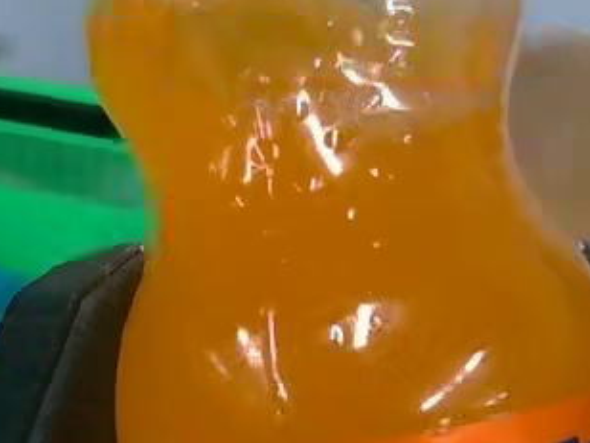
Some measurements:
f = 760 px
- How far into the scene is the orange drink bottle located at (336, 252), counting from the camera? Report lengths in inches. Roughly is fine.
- ~3 in.
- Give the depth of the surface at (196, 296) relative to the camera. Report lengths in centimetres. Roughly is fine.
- ~8 cm.
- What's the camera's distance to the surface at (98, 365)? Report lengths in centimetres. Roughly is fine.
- ~8 cm.
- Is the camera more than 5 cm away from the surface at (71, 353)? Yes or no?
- Yes.
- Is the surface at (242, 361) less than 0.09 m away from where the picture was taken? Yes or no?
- Yes.
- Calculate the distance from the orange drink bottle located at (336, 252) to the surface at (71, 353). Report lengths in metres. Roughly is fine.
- ~0.03 m.
